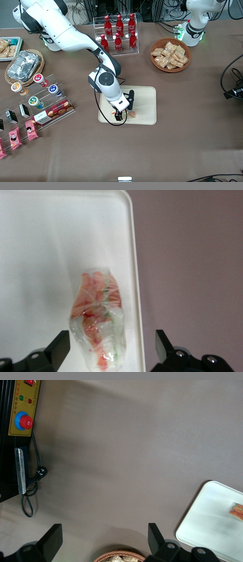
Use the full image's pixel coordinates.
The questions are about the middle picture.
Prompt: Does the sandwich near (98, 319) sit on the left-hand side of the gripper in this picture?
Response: Yes.

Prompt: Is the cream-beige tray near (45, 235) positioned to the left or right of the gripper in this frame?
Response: Left.

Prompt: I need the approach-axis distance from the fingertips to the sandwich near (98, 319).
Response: 2.1 centimeters.

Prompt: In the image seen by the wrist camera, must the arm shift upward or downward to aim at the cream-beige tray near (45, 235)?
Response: Up.

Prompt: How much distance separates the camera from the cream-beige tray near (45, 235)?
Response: 22.0 centimeters.

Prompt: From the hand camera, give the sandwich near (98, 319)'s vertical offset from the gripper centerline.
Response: 0.5 centimeters up.

